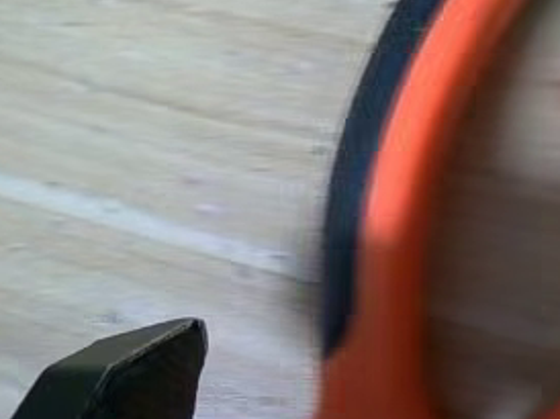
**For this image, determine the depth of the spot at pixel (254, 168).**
12.4 cm

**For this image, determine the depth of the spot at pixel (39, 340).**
13.4 cm

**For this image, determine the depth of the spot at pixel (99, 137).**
13.3 cm

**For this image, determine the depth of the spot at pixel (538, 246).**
10.6 cm

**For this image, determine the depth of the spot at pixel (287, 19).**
12.4 cm

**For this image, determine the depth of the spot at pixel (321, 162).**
12.0 cm

